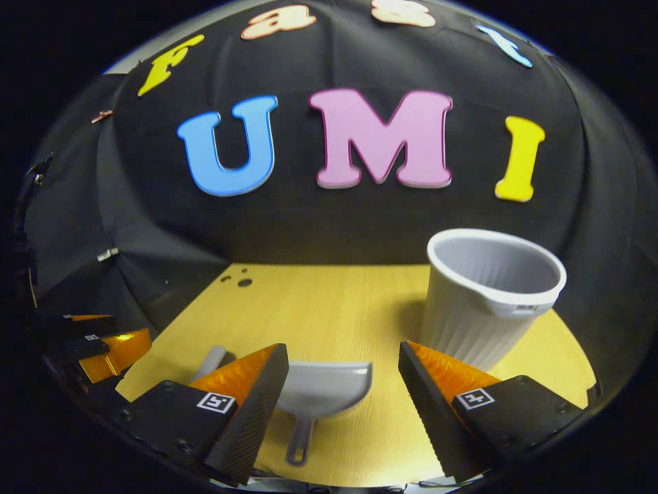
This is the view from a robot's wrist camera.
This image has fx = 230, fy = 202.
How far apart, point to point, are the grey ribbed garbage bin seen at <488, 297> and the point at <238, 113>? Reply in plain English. The estimated distance from the point at <238, 113> to the grey ribbed garbage bin seen at <488, 297> is 642mm.
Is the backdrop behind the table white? No, it's black.
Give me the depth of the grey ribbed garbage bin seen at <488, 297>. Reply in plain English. The grey ribbed garbage bin seen at <488, 297> lies at roughly 181mm from the camera.
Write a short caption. Gripper over a table with dustpan and bin
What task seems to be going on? Picking up a small grey dustpan
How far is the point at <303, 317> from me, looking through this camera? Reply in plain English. The point at <303, 317> sits 496mm from the camera.
